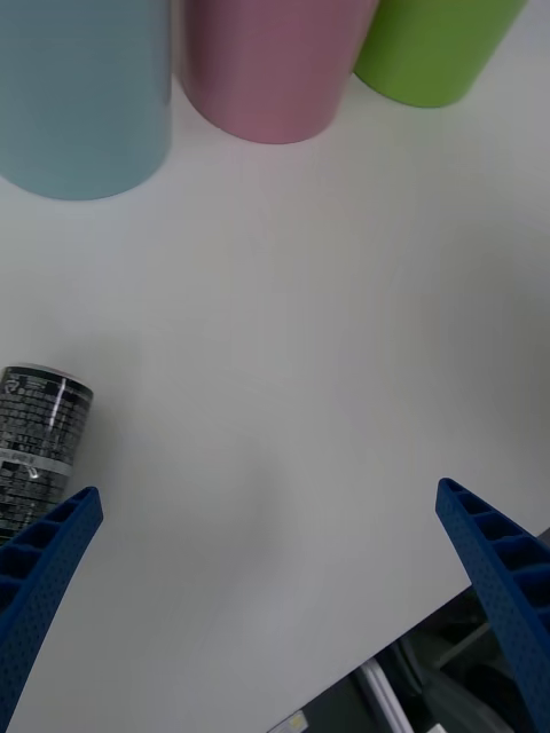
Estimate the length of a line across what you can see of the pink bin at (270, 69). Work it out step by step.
True size ≈ 14.1 cm
Opposite edges: (181, 72), (350, 72)
Size in pixels = 350 − 181 = 169 px
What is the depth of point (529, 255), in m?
0.387
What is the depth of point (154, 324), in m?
0.309
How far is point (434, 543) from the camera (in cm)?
28.3
